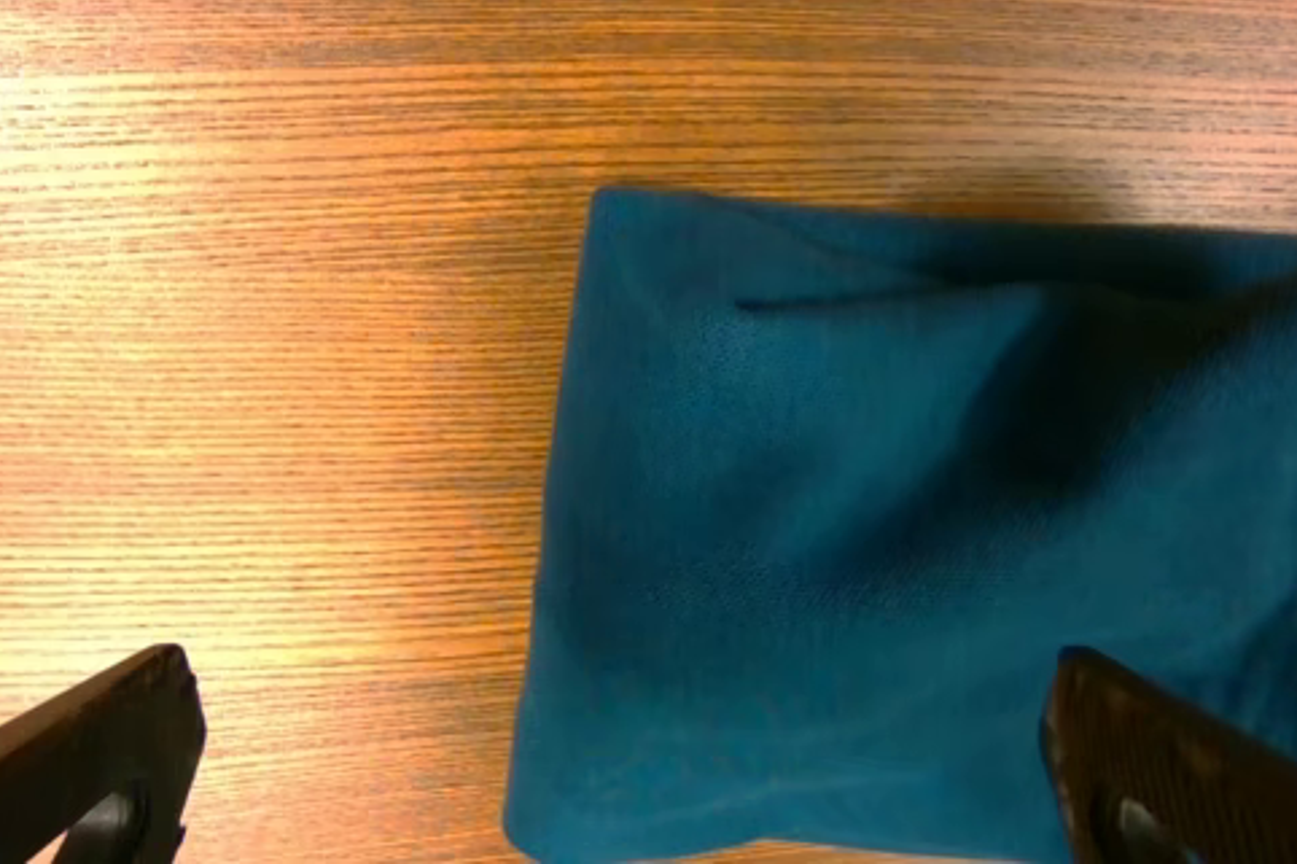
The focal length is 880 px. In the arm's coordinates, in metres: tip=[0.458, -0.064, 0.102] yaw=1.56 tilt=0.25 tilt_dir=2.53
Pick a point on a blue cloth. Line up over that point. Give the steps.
Blue cloth: at (959, 445)
Going straight down, the gripper lands at: (552, 408)
Gap right in the image ≈ 0.096 m
Gap up in the image ≈ -0.009 m
Image right, in the arm's axes = (cos(yaw), sin(yaw)) = (cos(1.56), sin(1.56)) = (0.011, 1.000)
Image up, in the arm's axes = (-sin(yaw), cos(yaw)) = (-1.000, 0.011)
Move = gap right · image right + gap up · image up = 0.096 · (0.011, 1.000) + (-0.009) · (-1.000, 0.011) = (0.010, 0.096) m
New position = tip + move = (0.458, -0.064) + (0.010, 0.096) = (0.468, 0.032) m
Distance to move = √(0.010² + 0.096²) = 0.097 m
Lined up before the move (within 0.02 m)? 0.097 ≥ 0.02, so no
